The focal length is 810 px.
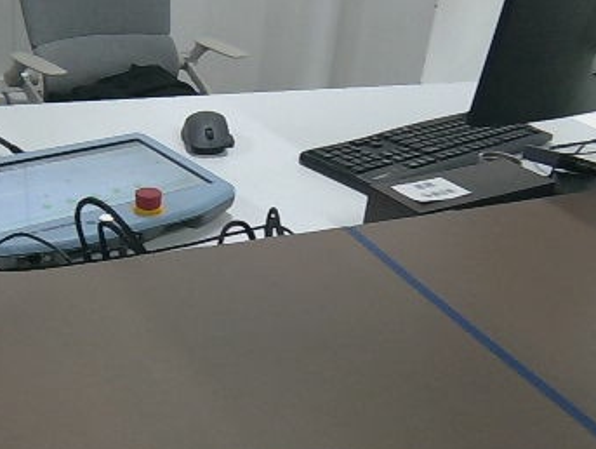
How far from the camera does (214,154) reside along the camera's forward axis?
106.8 centimetres

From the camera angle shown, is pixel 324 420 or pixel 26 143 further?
pixel 26 143

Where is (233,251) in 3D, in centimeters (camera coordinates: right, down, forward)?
(-5.0, 2.1, 63.1)

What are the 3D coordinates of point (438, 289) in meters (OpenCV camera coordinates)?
(0.107, 0.050, 0.614)

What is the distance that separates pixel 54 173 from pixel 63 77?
112.4 cm

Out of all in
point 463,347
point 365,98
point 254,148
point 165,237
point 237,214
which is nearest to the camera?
point 463,347

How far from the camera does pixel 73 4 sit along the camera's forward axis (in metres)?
1.93

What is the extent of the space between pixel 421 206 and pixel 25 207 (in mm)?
399

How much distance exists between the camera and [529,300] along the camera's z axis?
24.20 inches

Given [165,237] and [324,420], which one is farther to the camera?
[165,237]

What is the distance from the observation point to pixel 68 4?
191.9 centimetres

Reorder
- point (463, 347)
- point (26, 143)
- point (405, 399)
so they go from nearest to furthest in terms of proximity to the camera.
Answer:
1. point (405, 399)
2. point (463, 347)
3. point (26, 143)

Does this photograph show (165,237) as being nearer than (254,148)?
Yes

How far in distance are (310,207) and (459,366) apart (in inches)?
17.60

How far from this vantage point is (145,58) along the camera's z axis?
81.36 inches

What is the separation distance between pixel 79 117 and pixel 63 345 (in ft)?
2.23

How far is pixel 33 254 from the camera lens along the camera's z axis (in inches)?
28.90

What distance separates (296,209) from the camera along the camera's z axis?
3.078 feet

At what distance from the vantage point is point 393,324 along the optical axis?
0.56 meters

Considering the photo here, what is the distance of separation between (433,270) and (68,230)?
34.4 cm

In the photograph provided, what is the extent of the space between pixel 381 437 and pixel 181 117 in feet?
2.64

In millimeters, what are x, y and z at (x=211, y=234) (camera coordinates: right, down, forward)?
(-92, 10, 854)

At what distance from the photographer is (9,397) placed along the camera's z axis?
0.44 metres
